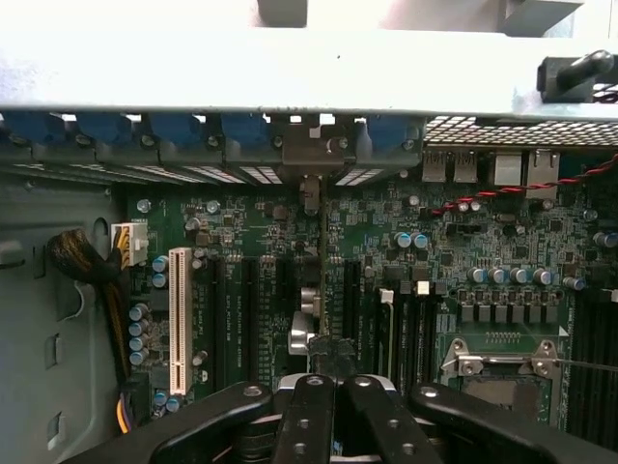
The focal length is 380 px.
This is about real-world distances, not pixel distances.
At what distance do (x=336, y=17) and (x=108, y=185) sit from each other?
0.17 metres

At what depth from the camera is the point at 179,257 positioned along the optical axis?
220 millimetres

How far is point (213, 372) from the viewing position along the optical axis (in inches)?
9.11

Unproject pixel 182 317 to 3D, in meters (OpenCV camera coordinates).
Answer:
(-0.073, 0.047, 0.220)

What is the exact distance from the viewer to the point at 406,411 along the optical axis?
0.09m

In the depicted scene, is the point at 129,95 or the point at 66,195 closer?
the point at 129,95

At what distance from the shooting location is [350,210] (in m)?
0.23

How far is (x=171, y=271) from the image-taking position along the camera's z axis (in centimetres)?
21.8

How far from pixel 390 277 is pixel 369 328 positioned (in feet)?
0.11

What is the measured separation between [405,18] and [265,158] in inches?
7.09

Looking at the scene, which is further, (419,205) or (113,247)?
(419,205)

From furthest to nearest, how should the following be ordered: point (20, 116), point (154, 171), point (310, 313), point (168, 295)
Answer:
point (168, 295)
point (310, 313)
point (154, 171)
point (20, 116)

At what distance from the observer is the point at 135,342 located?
22.6cm

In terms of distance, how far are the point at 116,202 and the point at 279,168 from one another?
0.465 ft

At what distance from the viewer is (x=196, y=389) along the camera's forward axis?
0.24m

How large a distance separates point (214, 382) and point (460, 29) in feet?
0.88

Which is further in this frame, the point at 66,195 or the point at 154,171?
the point at 66,195

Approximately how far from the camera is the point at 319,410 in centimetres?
9.2

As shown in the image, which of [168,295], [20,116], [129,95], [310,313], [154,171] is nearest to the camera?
[129,95]

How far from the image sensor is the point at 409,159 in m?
0.12

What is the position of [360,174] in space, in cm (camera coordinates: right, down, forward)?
(2.1, -2.5, 15.4)

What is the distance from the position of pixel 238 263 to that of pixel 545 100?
184mm

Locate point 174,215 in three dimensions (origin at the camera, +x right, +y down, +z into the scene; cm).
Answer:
(-8.1, -1.3, 22.9)
